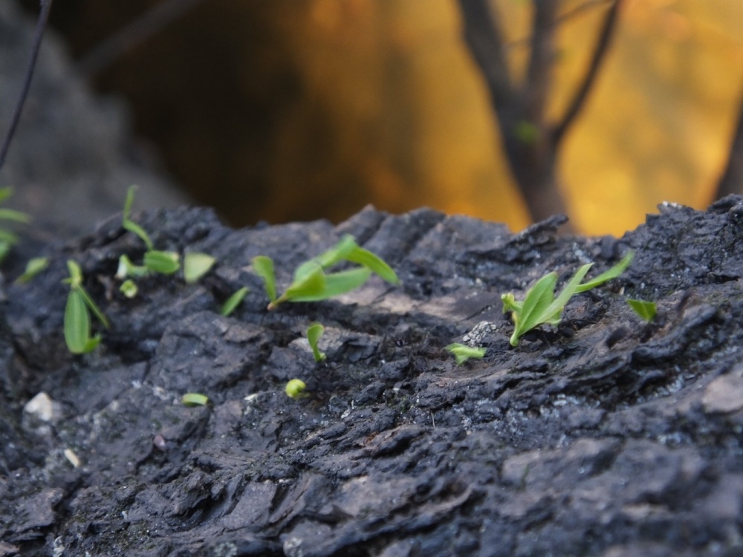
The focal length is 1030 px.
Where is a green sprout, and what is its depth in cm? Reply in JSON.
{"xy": [320, 279], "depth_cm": 22.9}
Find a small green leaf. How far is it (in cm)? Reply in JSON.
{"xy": [332, 285], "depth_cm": 23.2}
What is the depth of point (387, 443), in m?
0.20
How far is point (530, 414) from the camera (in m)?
0.19
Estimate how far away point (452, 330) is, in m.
0.23
